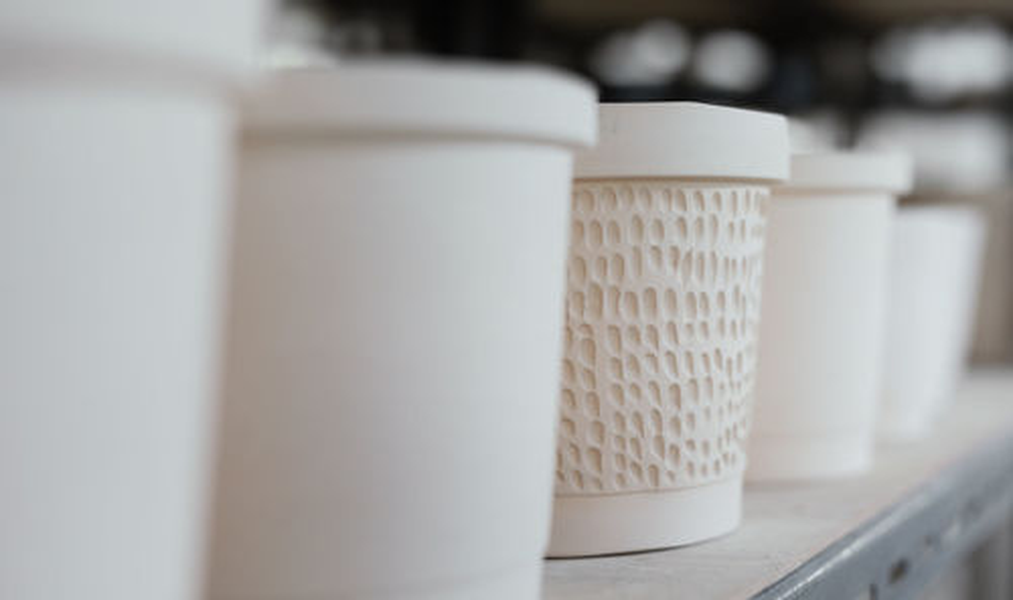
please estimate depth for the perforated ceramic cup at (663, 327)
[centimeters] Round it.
49 centimeters
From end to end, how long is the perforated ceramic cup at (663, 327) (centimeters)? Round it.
11 centimeters
